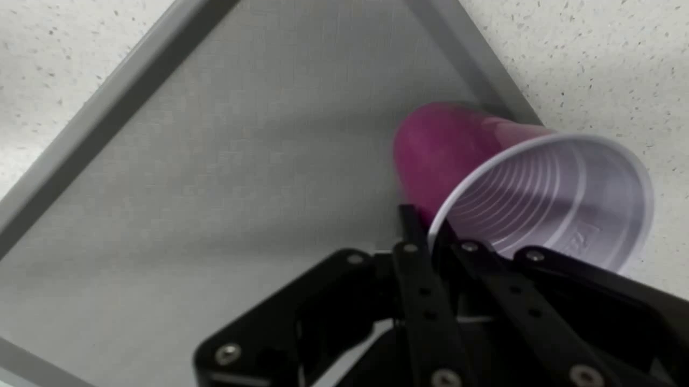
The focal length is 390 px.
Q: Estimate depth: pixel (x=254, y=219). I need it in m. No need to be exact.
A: 0.28 m
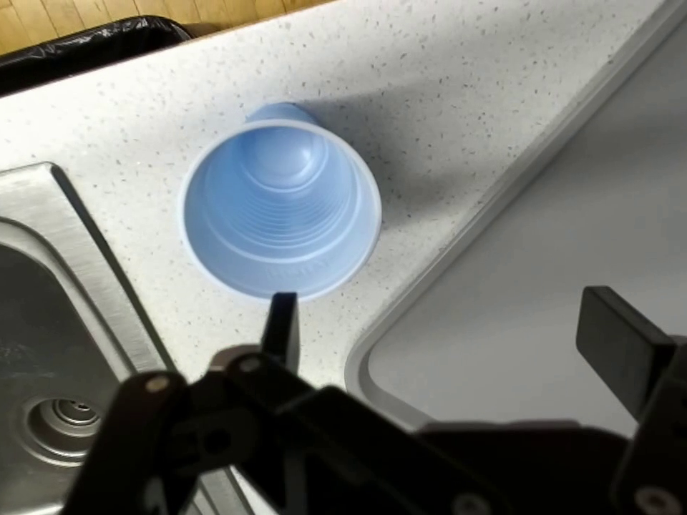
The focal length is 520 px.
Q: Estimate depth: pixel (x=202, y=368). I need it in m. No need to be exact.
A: 0.42 m
